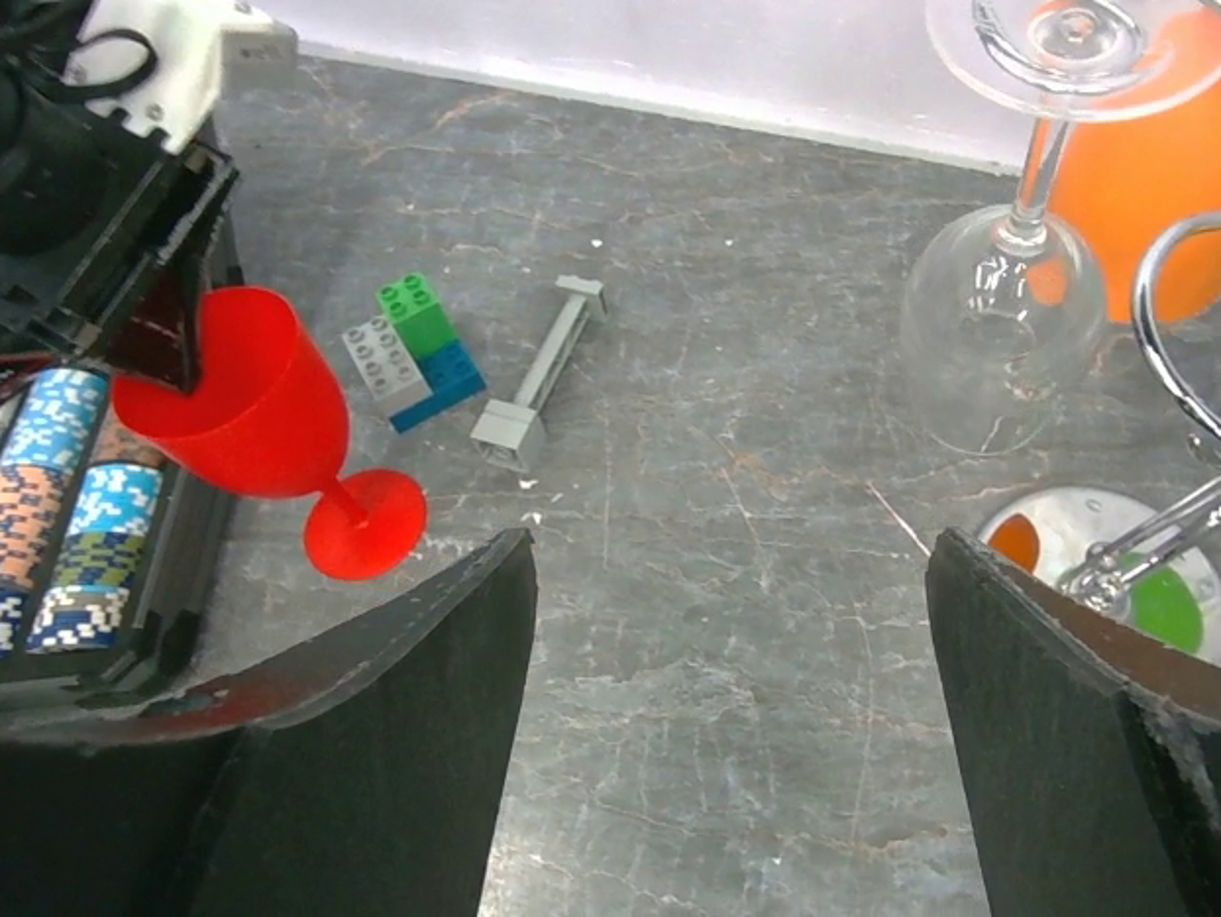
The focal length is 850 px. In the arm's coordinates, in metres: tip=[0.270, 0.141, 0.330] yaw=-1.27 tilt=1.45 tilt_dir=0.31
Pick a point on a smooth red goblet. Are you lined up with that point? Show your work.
Smooth red goblet: at (256, 431)
Going straight down, the gripper lands at: (771, 828)
Gap right in the image ≈ -0.220 m
Gap up in the image ≈ 0.138 m
Image right, in the arm's axes = (cos(yaw), sin(yaw)) = (cos(-1.27), sin(-1.27)) = (0.296, -0.955)
Image up, in the arm's axes = (-sin(yaw), cos(yaw)) = (0.955, 0.296)
Move = gap right * image right + gap up * image up = -0.220 * (0.296, -0.955) + 0.138 * (0.955, 0.296) = (0.067, 0.251) m
New position = tip + move = (0.270, 0.141) + (0.067, 0.251) = (0.337, 0.392) m
Distance to move = sqrt(0.067^2 + 0.251^2) = 0.260 m
Lined up (within 0.02 m)? 0.260 >= 0.02, so no
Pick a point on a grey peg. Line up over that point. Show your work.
Grey peg: at (509, 434)
Going straight down, the gripper lands at: (771, 828)
Gap right in the image ≈ -0.152 m
Gap up in the image ≈ 0.213 m
Image right, in the arm's axes = (cos(yaw), sin(yaw)) = (cos(-1.27), sin(-1.27)) = (0.296, -0.955)
Image up, in the arm's axes = (-sin(yaw), cos(yaw)) = (0.955, 0.296)
Move = gap right * image right + gap up * image up = -0.152 * (0.296, -0.955) + 0.213 * (0.955, 0.296) = (0.158, 0.208) m
New position = tip + move = (0.270, 0.141) + (0.158, 0.208) = (0.428, 0.349) m
Distance to move = sqrt(0.158^2 + 0.208^2) = 0.261 m
Already lined up (within 0.02 m)? 0.261 >= 0.02, so no
